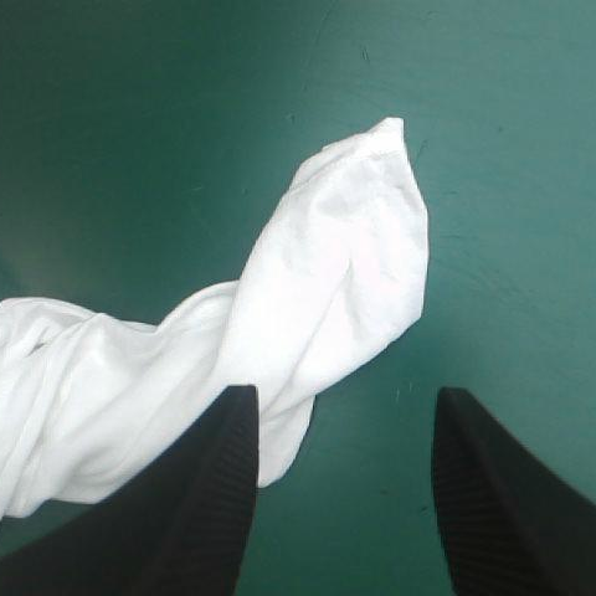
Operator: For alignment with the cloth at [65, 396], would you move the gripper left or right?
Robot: left
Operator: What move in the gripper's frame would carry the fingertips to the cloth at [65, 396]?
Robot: 13.1 cm to the left / 8.6 cm down / 14.8 cm forward
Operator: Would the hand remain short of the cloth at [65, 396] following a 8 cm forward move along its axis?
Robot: yes
